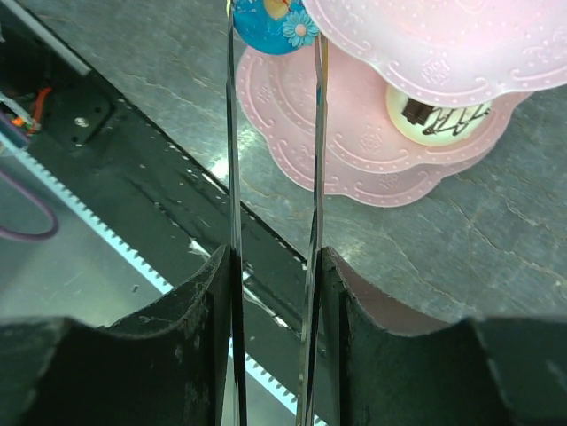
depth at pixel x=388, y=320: 7.5 centimetres
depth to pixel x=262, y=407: 37.1 centimetres
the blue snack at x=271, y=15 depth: 19.6 centimetres
